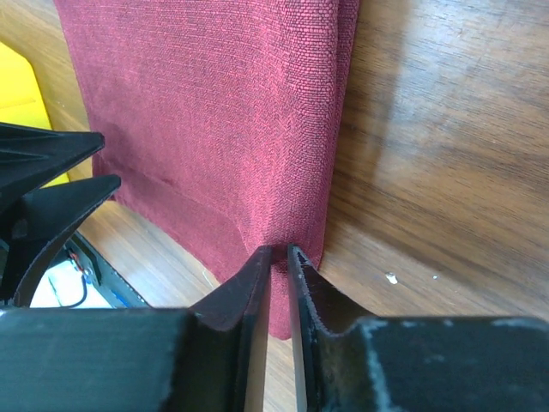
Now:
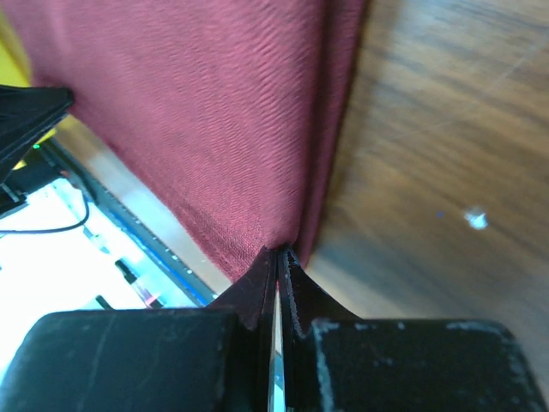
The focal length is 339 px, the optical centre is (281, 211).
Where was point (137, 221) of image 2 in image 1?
[142, 299]
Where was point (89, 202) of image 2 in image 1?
[88, 284]
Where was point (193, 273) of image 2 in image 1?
hidden
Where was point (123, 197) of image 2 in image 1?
[130, 276]
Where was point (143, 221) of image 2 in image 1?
[147, 299]
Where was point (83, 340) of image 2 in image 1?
on the gripper
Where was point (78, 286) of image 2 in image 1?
hidden
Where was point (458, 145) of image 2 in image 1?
[378, 241]
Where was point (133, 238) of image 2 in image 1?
hidden
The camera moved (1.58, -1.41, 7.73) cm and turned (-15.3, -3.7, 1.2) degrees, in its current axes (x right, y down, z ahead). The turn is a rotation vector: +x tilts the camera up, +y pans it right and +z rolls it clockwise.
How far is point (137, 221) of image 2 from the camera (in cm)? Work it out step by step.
In image 1: (142, 299)
Lens distortion: small
Without the rotation = (142, 299) rotated by (15.3, 3.7, -1.2) degrees = (172, 208)
Shift in x = 172 − 137 = 35 px
Pixels from centre = 172 − 281 = -109 px
Depth = (focal length × move right − pixels from centre × move ahead) / shift = (339 × 1.58 − (-109) × 7.73) / 35 = (535.62 − (-842.57)) / 35 = 1378.19 / 35 = 39.4 cm
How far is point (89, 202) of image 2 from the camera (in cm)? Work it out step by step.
In image 1: (88, 284)
Lens distortion: small
Without the rotation = (88, 284) rotated by (15.3, 3.7, -1.2) degrees = (120, 195)
Shift in x = 120 − 89 = 31 px
Pixels from centre = 120 − 281 = -161 px
Depth = (focal length × move right − pixels from centre × move ahead) / shift = (339 × 1.58 − (-161) × 7.73) / 31 = (535.62 − (-1244.53)) / 31 = 1780.15 / 31 = 57.4 cm
